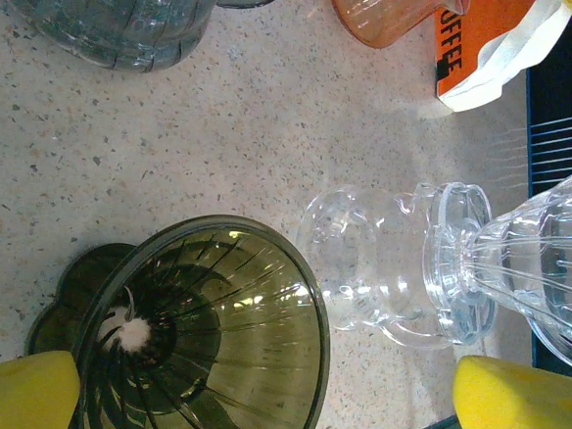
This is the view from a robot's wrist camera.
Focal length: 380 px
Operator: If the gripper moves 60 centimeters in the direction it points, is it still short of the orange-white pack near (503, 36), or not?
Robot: No.
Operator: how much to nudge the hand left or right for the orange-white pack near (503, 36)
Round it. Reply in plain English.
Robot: To be in line with the orange-white pack near (503, 36), the fingertips should slide 23 centimeters right.
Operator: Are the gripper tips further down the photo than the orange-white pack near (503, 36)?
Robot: Yes.
